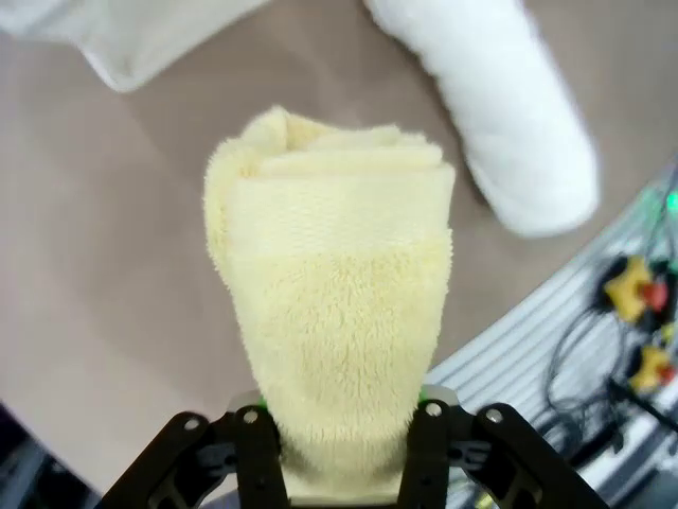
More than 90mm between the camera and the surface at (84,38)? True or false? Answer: true
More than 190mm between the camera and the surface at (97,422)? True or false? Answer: true
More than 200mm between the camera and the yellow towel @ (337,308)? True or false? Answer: false
